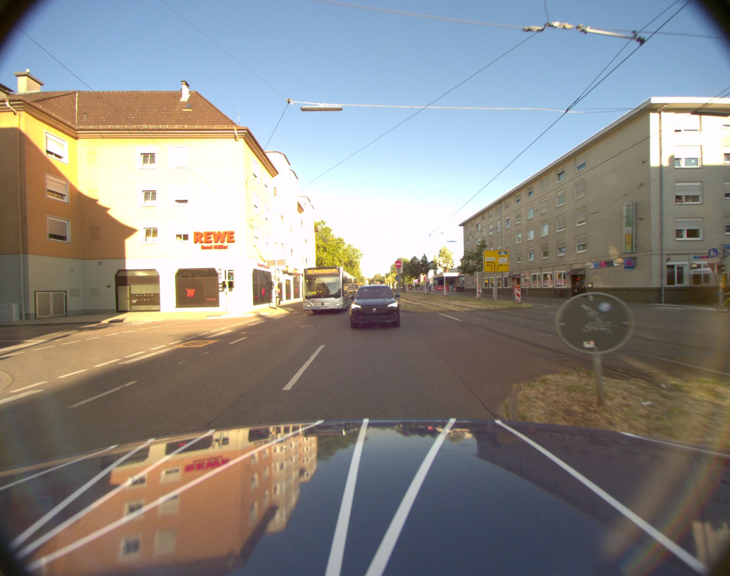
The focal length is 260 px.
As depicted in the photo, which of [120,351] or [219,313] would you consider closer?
[120,351]

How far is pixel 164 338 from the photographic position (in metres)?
9.38

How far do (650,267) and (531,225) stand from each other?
1487cm

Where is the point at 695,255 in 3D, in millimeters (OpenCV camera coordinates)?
(24971, -2710, 19441)

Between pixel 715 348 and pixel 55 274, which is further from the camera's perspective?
pixel 55 274

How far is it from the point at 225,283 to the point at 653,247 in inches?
1265

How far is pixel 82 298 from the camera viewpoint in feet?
61.8

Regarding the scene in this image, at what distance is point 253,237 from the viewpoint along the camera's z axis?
67.4 ft

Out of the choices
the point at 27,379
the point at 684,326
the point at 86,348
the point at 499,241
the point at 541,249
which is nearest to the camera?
the point at 27,379

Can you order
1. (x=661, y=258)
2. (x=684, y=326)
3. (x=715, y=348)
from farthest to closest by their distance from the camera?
(x=661, y=258), (x=684, y=326), (x=715, y=348)

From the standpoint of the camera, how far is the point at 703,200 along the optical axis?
1934 centimetres

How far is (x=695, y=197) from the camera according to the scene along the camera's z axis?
19.6m

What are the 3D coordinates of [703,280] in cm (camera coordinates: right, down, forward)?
(2622, -81, 1993)

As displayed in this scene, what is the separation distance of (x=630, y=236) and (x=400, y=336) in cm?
2388

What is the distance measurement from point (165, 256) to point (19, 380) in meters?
16.2

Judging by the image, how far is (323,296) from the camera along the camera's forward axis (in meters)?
15.4

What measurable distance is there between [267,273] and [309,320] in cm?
1199

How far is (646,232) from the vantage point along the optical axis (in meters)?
19.6

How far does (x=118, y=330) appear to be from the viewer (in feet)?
39.1

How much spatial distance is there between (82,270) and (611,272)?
42465mm

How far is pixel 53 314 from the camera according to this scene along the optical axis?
1702 cm

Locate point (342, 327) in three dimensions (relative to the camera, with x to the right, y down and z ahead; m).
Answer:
(-0.99, 1.54, 10.74)

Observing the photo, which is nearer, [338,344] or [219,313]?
[338,344]
